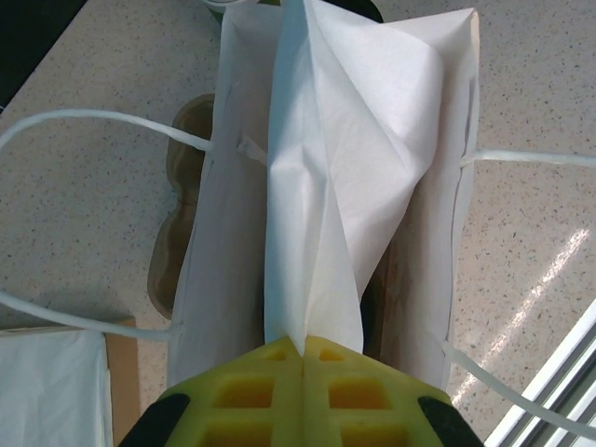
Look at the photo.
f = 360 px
I need to know which is nearer the camera, the point at (453, 15) or the point at (36, 284).
Options: the point at (36, 284) | the point at (453, 15)
Answer: the point at (453, 15)
Is the point at (35, 260) out past 900 millimeters from the camera?
Options: No | Yes
Answer: No
Can you see whether the point at (85, 147) or the point at (298, 369) is farther from the camera?
Options: the point at (298, 369) | the point at (85, 147)
Answer: the point at (85, 147)
What's the camera's distance to the point at (372, 404)?
Options: 148 millimeters | 312 millimeters | 33 millimeters | 70 millimeters
Answer: 70 millimeters
depth of the point at (74, 295)
Options: 700 millimeters | 440 millimeters
Answer: 440 millimeters
What is the distance between the point at (74, 295) and the point at (35, 260), measured point to point?
Options: 200 millimeters | 71 millimeters | 119 millimeters
Answer: 71 millimeters
Length of the straight line joining the point at (85, 147) and the point at (36, 284)?
Options: 85 millimeters | 40 millimeters | 391 millimeters | 182 millimeters
Answer: 182 millimeters
